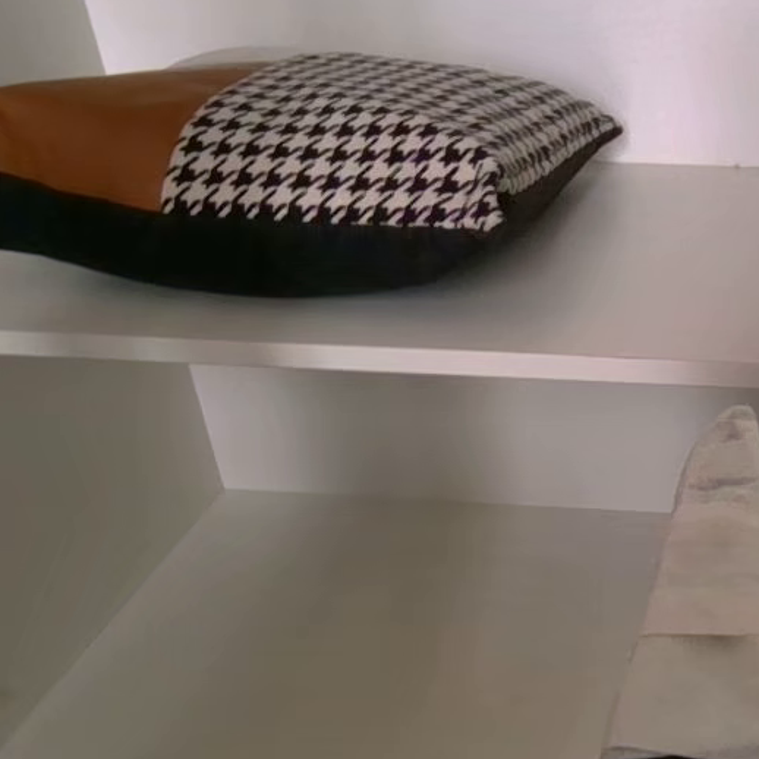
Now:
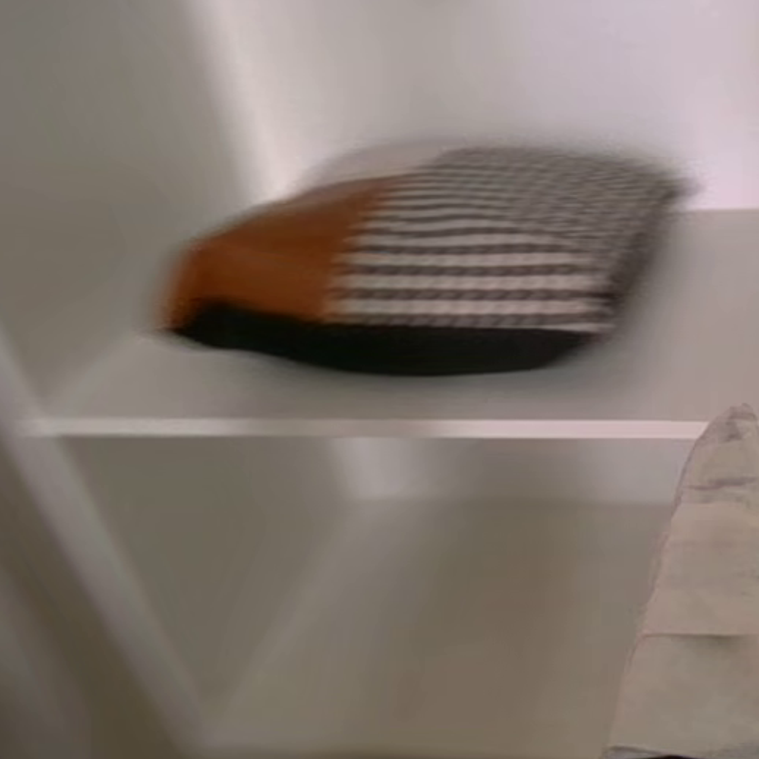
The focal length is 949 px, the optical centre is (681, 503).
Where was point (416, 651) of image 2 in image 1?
[269, 663]
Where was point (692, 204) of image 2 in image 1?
[626, 152]
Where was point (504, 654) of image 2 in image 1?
[376, 670]
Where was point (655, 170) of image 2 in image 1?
[585, 106]
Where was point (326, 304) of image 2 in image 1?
[139, 185]
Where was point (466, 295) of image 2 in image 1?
[326, 184]
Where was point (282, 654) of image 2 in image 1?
[102, 661]
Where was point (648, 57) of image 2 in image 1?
out of view
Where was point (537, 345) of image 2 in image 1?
[418, 251]
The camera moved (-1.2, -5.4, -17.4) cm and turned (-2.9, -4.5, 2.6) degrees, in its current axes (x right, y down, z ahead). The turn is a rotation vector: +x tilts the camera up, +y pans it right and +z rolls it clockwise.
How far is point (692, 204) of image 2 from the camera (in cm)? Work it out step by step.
Same point in image 1: (626, 152)
Lens distortion: small
Without the rotation = (626, 152) rotated by (2.9, 4.5, -2.6) degrees = (683, 98)
Disparity in y = 98 - 204 = -106 px
Pixels from centre = 98 - 503 = -405 px
Depth = (focal length * move down - pixels from centre * move ahead) / disparity = (949 * (-5.4) - (-405) * (-17.4)) / (-106) = (-5124.6 - 7047) / (-106) = -12171.6 / (-106) = 114.8 cm
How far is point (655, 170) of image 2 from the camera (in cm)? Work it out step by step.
Same point in image 1: (585, 106)
Lens distortion: small
Without the rotation = (585, 106) rotated by (2.9, 4.5, -2.6) degrees = (639, 54)
Disparity in y = 54 - 170 = -116 px
Pixels from centre = 54 - 503 = -449 px
Depth = (focal length * move down - pixels from centre * move ahead) / disparity = (949 * (-5.4) - (-449) * (-17.4)) / (-116) = (-5124.6 - 7812.6) / (-116) = -12937.2 / (-116) = 111.5 cm
